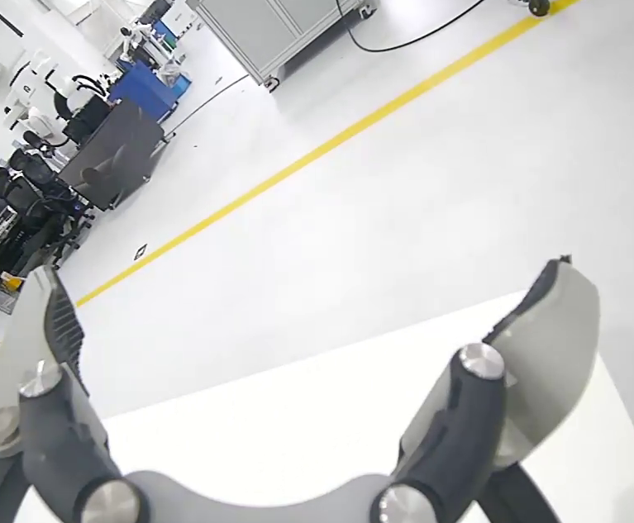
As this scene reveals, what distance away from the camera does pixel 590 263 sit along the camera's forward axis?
0.869 metres

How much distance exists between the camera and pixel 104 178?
8.572 feet

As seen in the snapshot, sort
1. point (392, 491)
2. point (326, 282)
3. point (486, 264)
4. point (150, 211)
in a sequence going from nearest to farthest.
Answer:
point (392, 491), point (486, 264), point (326, 282), point (150, 211)

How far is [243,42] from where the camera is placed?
2.624 m

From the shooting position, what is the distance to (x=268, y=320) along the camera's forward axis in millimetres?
1372

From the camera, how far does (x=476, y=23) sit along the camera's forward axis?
1.697m

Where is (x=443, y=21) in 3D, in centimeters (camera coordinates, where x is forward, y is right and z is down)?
(189.4, 62.5, -118.6)

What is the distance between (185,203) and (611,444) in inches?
97.71

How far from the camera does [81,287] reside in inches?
104.94

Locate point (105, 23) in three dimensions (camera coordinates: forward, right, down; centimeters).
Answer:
(528.0, -314.8, -355.0)

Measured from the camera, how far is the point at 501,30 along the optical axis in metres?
1.553

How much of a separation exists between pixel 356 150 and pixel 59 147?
7.801 feet

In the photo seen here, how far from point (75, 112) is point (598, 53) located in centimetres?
284.8

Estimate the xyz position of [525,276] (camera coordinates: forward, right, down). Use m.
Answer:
(0.937, 0.478, 0.034)

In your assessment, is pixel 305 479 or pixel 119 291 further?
pixel 119 291

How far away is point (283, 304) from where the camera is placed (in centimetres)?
137.4

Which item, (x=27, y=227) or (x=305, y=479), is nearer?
(x=305, y=479)

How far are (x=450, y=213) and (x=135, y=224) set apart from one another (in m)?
2.313

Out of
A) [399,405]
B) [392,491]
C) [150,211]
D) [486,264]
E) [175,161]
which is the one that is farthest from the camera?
[175,161]

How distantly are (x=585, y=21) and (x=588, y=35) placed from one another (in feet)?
0.303

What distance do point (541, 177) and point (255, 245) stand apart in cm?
108.5

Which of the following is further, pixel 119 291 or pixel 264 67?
pixel 264 67

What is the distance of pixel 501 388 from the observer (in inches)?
3.05
